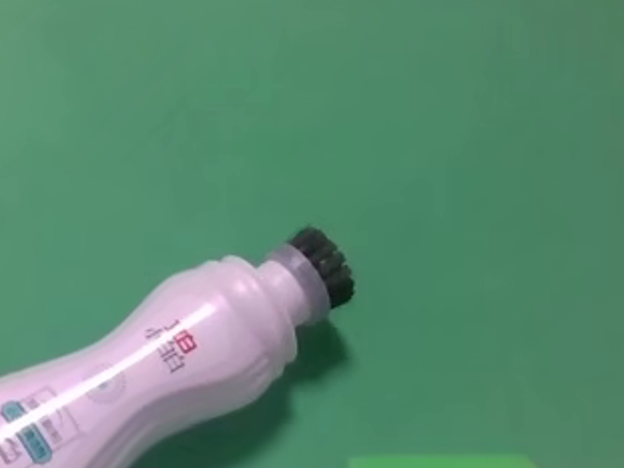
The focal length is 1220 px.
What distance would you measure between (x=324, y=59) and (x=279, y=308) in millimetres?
128

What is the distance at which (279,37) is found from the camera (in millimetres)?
445

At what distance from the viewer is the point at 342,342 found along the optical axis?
379 millimetres

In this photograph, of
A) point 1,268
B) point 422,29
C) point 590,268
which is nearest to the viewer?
point 1,268

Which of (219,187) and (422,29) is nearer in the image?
(219,187)

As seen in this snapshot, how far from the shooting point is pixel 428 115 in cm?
43.7

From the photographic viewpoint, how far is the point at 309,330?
14.90 inches

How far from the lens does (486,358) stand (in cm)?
38.5

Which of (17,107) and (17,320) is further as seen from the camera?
(17,107)

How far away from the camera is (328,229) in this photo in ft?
1.32

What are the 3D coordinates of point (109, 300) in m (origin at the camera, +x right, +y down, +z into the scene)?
(-0.062, 0.020, 0.370)

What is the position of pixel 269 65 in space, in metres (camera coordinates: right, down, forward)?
(-0.015, -0.060, 0.436)

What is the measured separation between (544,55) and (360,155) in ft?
0.30

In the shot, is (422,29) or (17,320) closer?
(17,320)

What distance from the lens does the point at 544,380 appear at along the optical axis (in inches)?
15.14

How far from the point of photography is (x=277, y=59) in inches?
17.28

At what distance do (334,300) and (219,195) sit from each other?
64 millimetres

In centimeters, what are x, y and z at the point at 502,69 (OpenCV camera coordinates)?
(6.9, -6.0, 45.7)

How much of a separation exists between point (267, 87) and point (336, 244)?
2.66 inches

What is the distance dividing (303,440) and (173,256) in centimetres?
7.3

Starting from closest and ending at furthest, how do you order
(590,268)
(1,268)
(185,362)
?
(185,362) < (1,268) < (590,268)

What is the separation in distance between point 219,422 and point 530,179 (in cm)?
14.6

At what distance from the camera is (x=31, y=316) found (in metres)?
0.36
